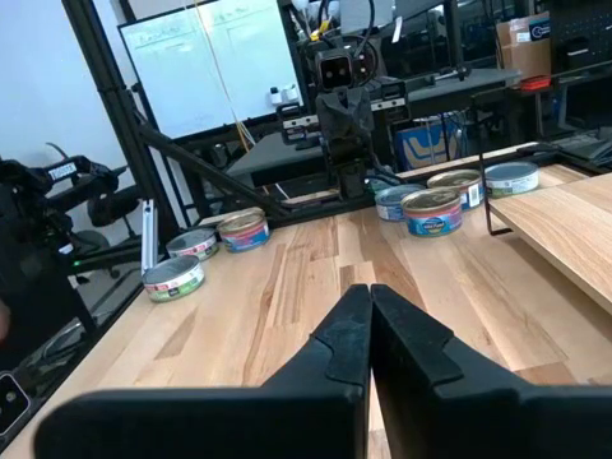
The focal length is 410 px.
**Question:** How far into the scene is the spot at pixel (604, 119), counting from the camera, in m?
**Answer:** Around 1.548 m.

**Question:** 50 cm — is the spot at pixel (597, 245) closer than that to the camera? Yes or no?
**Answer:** Yes

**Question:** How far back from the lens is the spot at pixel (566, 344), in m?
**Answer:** The camera is 0.313 m from the spot at pixel (566, 344).

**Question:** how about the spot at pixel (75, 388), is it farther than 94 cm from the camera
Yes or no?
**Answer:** No

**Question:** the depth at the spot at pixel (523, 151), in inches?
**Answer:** Looks like 29.0 in.

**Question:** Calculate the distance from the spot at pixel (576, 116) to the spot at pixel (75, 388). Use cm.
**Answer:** Around 190.8 cm, point to point.

